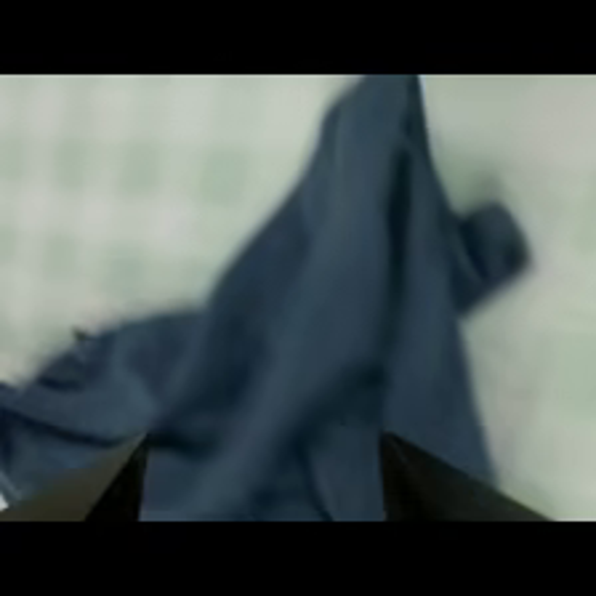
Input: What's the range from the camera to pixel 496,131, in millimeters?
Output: 288 mm, roughly.
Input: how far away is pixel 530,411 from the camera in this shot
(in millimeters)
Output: Roughly 297 mm.
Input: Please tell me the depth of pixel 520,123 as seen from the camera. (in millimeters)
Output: 281 mm or so.
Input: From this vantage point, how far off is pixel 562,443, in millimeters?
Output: Pixel 562,443 sits about 292 mm away.
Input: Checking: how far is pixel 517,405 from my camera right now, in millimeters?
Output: Approximately 301 mm.
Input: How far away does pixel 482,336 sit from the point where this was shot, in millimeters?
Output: Estimated at 304 mm.
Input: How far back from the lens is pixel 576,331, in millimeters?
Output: The camera is 280 mm from pixel 576,331.
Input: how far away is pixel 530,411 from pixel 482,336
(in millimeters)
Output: Looks like 42 mm.
